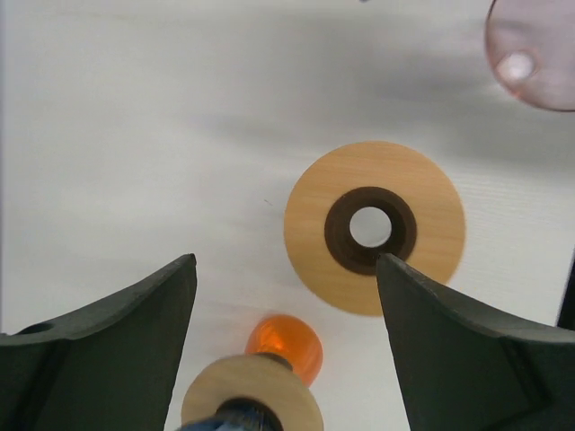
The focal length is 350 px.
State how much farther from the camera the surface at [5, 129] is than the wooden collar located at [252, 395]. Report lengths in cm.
19.6

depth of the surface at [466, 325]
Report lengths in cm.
7.5

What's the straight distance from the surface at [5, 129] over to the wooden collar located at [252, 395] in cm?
48.3

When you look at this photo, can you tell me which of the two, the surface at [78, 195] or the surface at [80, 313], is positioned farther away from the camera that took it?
surface at [78, 195]

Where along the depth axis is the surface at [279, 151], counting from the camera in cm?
39.0

